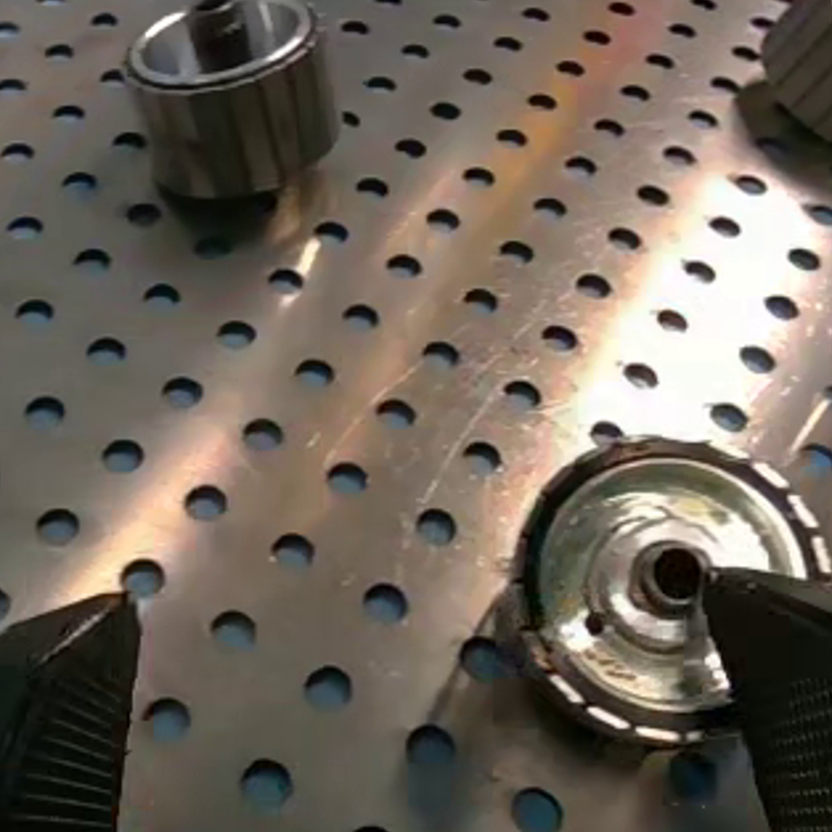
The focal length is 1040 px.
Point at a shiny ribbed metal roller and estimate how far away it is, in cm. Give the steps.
Pixel: (226, 75)
Edge pixels: (140, 111), (328, 76)
Span in pixels = √((328 - 140)² + (111 - 76)²) = 191 px
Actual span ≈ 3.3 cm
Distance = focal length · actual span / span in pixels = 1040 · 3.3 / 191 = 18.0 cm
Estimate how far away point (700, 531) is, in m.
0.12
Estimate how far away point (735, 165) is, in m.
0.21
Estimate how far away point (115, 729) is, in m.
0.10
